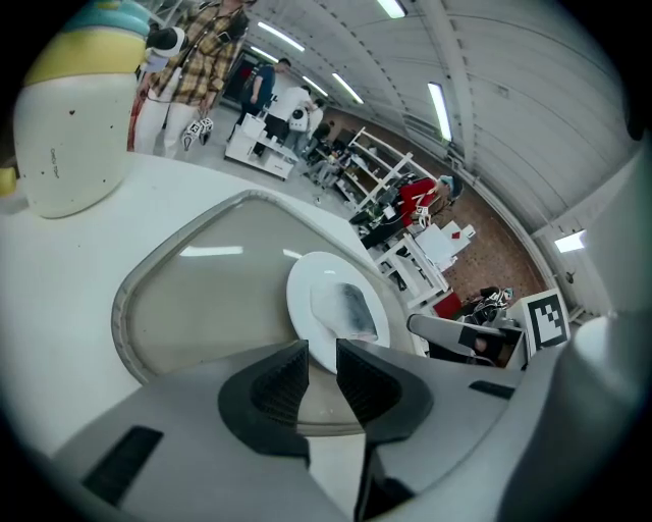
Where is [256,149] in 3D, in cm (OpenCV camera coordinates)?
(-117.1, -191.1, 215.0)

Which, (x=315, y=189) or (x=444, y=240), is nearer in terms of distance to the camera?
(x=444, y=240)

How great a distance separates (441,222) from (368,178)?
210.4 centimetres

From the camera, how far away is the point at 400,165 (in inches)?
119.43

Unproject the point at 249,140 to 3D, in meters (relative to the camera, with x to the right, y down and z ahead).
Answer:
(-1.025, -1.641, 1.635)

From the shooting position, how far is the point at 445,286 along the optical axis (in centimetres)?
107.8

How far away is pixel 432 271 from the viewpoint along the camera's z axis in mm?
1121

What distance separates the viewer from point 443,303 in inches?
106.72

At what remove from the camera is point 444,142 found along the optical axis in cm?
232.8

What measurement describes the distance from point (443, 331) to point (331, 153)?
13.004 ft

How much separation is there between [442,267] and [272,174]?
267.3 cm

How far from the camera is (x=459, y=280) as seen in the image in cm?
264.5

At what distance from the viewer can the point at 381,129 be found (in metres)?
3.378

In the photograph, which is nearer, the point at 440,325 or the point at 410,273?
the point at 440,325

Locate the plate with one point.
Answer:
[305,305]

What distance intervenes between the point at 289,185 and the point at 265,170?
1.531 feet

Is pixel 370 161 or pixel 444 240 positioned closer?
pixel 444 240

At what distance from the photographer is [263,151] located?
213.9 cm
